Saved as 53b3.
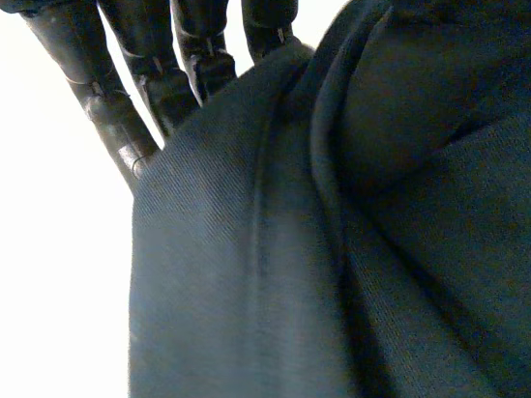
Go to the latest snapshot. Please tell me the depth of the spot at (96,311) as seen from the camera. 49.4 cm
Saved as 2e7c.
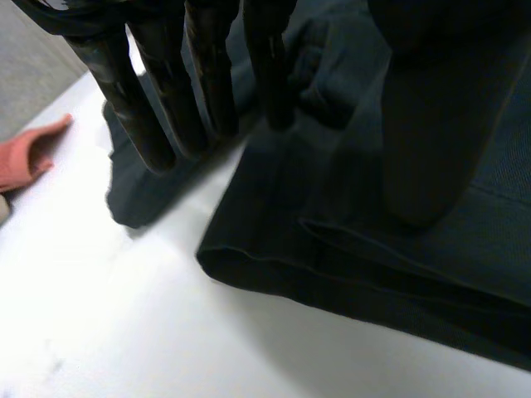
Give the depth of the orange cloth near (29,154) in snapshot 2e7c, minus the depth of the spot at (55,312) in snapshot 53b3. -9.8 cm
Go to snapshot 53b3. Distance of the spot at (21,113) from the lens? 50.1 cm
